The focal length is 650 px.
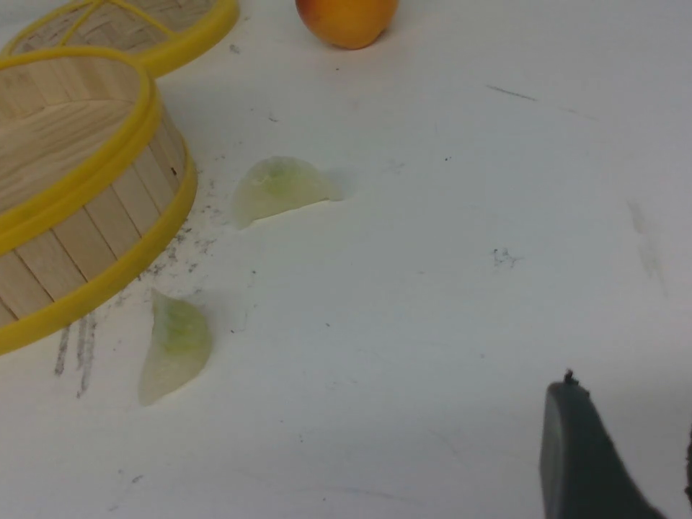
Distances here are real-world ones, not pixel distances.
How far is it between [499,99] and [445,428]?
0.803 ft

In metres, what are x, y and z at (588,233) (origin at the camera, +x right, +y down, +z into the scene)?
(0.118, -0.013, 0.312)

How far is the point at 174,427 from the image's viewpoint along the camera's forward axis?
11.19 inches

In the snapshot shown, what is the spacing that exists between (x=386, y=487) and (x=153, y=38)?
455 millimetres

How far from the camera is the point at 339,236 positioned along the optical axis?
1.164 ft

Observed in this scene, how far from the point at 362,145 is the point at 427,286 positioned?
137 mm

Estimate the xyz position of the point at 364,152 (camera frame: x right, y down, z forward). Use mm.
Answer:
(12, -67, 409)

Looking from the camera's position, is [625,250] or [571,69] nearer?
[625,250]

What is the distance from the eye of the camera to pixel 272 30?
0.580m

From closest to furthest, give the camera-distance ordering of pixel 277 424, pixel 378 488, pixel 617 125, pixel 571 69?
1. pixel 378 488
2. pixel 277 424
3. pixel 617 125
4. pixel 571 69

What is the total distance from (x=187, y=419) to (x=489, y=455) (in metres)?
0.130

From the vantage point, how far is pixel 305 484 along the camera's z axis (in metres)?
0.249

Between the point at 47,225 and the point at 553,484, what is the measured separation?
0.966 ft

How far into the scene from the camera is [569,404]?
0.323 feet

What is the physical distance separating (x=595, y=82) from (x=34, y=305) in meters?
0.347

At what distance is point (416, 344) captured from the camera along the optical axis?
0.940 feet

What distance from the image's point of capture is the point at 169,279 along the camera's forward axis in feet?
1.181

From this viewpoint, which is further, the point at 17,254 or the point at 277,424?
the point at 17,254

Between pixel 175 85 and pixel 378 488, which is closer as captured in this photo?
pixel 378 488

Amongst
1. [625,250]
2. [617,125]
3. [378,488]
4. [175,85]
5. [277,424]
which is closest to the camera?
[378,488]

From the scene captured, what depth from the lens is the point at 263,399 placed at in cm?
28.4

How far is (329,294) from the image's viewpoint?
1.059ft

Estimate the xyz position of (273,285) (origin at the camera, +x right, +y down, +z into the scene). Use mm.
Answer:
(-37, 13, 338)
